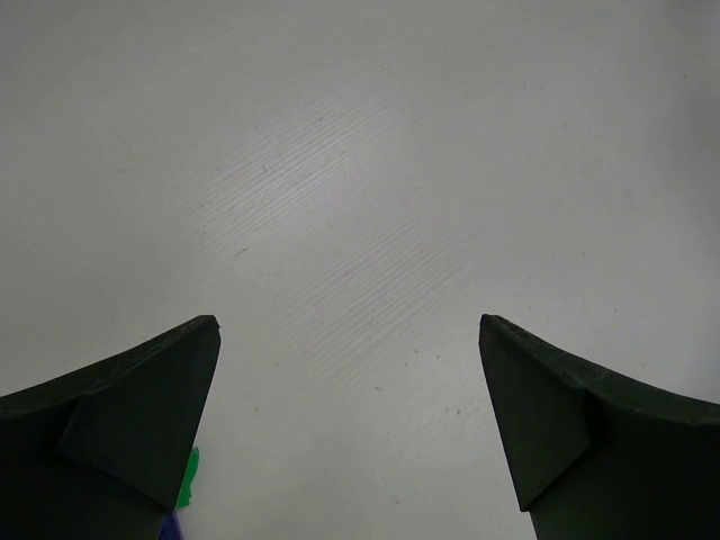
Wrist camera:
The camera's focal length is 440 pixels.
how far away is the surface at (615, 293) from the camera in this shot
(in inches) 16.9 inches.
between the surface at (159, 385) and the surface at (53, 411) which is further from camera The surface at (159, 385).
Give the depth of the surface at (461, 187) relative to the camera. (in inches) 15.4 inches.
